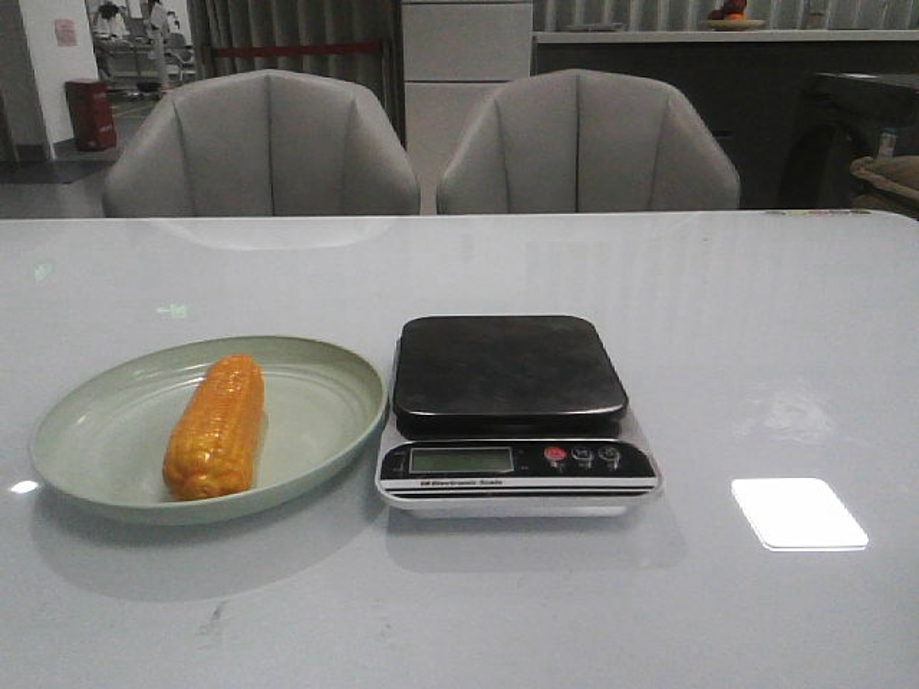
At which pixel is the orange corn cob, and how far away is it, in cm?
(214, 442), 35.1 cm
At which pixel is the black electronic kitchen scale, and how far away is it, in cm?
(506, 415), 39.4 cm
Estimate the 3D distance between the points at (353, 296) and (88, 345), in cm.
23.4
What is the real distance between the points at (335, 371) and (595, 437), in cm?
19.1
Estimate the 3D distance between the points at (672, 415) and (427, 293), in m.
0.300
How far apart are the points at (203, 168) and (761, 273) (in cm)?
88.5
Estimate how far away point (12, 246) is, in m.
0.864
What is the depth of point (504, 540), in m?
0.359
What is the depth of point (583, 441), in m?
0.392
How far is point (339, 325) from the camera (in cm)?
62.1
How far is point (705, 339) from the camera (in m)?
0.579
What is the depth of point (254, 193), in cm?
119.9
